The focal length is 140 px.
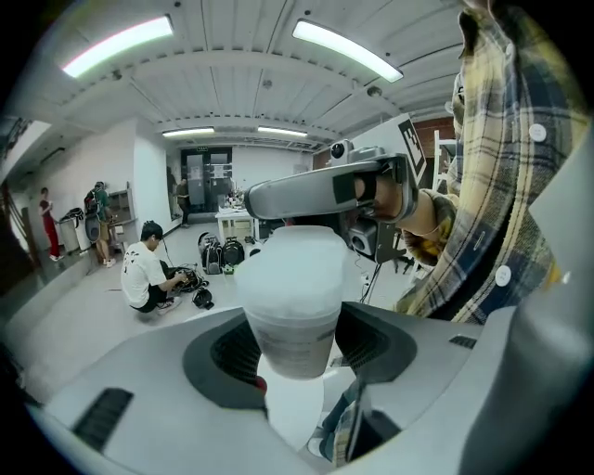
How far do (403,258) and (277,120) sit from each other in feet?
13.674

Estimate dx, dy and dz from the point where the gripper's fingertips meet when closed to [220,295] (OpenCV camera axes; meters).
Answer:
(-0.869, 0.595, 1.248)

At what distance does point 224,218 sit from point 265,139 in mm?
3703

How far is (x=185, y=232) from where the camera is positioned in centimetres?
323.0

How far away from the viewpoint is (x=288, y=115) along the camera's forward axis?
2.675 m

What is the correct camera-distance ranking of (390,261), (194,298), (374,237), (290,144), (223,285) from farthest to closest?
(290,144), (390,261), (223,285), (194,298), (374,237)

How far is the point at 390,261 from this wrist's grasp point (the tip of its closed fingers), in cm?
269.2

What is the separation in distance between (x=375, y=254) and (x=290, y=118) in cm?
395.1

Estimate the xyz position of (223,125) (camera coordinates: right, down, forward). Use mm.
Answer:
(-1757, -2587, 2520)

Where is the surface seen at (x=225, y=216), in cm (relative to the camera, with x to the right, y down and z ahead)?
(-96.3, -26.6, 172.5)

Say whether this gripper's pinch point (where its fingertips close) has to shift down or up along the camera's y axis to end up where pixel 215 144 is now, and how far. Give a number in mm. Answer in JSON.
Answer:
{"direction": "up", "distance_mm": 2909}

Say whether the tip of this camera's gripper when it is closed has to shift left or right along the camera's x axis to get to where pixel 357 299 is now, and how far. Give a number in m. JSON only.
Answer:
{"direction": "right", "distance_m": 0.648}

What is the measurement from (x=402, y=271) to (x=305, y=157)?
465.7cm

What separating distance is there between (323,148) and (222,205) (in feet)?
12.962

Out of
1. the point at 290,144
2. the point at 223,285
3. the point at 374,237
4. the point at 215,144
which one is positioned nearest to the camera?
the point at 374,237

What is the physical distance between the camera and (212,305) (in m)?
1.220

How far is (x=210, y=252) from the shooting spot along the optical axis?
159.6 cm

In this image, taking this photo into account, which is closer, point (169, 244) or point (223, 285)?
point (223, 285)

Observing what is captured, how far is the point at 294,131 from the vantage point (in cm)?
286.2

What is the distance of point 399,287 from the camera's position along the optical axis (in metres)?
1.556

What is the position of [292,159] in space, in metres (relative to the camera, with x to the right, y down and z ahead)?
(-0.212, -2.763, 4.608)

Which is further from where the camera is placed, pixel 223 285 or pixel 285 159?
pixel 285 159

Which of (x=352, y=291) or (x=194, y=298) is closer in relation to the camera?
(x=194, y=298)

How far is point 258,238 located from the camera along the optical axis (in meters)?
1.994

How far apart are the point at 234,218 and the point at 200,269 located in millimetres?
914

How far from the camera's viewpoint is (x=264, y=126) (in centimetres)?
262.3

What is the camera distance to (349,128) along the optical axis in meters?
3.074
